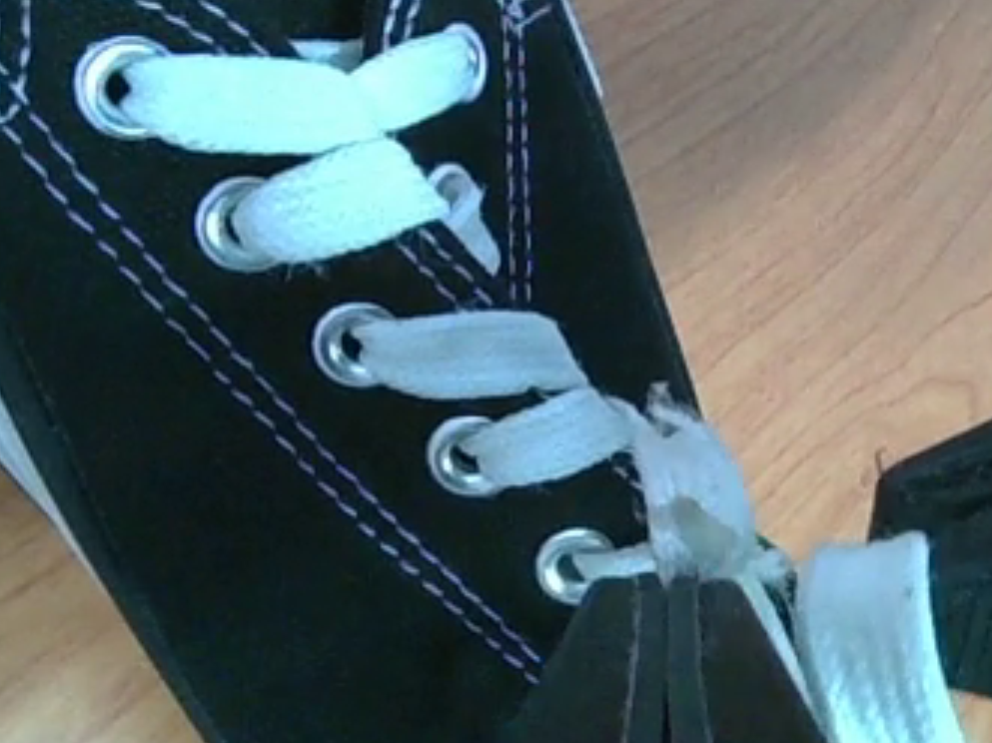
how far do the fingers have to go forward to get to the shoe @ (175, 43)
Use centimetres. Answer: ~3.7 centimetres
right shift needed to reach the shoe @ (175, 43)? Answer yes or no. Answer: no
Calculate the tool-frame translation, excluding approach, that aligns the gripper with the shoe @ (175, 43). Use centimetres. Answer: 4.7 centimetres to the left, 4.0 centimetres up
